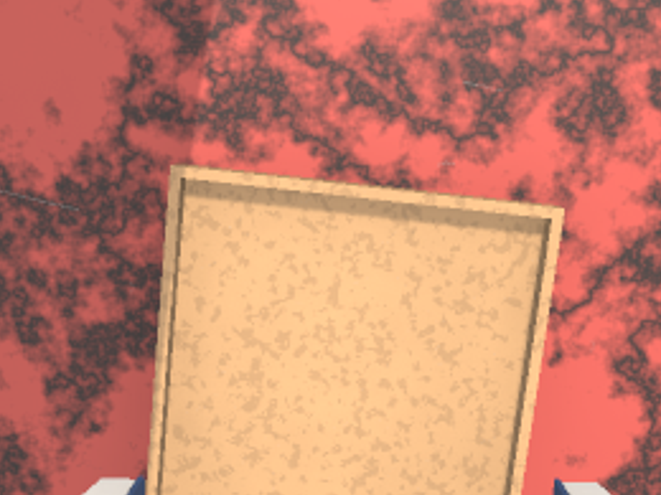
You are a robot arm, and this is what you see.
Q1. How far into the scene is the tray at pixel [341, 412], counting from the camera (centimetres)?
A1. 33.0 centimetres

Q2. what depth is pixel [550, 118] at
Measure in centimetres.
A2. 31.8 centimetres

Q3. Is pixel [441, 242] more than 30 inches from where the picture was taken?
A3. no

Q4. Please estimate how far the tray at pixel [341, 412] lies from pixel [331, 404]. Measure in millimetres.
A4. 5 millimetres

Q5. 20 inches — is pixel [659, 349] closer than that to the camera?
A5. yes

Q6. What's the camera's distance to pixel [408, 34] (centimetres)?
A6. 31.5 centimetres

